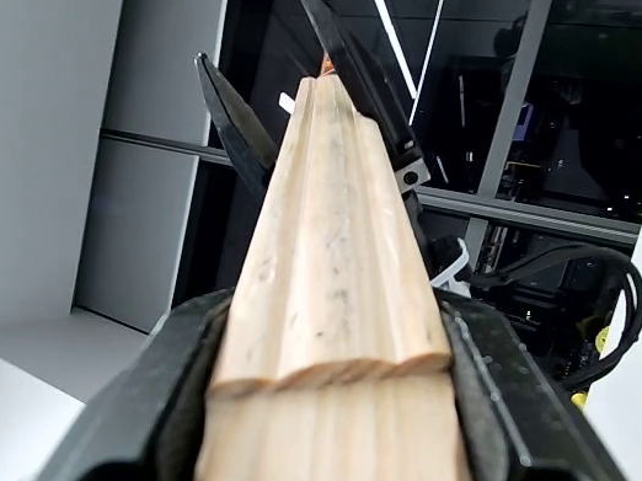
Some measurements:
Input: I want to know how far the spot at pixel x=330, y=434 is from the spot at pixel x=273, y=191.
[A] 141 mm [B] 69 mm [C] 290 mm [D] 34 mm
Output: [B]
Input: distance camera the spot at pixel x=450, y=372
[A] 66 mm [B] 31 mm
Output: [A]
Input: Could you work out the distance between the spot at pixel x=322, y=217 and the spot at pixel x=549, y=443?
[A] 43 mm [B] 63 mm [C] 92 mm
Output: [B]
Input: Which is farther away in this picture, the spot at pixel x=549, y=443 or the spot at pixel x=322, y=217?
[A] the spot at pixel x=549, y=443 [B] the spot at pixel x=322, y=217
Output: [B]
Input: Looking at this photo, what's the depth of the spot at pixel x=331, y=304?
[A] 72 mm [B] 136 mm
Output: [A]
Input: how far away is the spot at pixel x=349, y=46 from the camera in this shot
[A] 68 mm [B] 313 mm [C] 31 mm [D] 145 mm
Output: [D]
